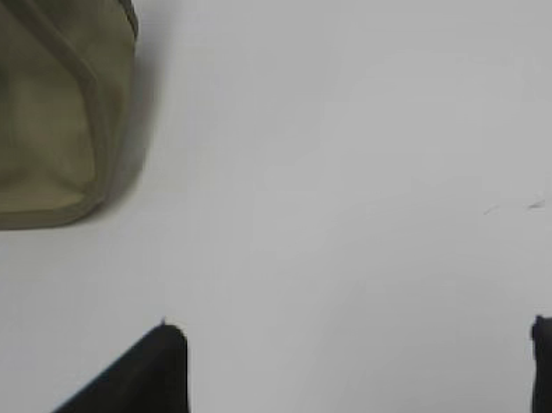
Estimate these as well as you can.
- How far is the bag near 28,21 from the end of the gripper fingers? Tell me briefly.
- 26.4 centimeters in a straight line.
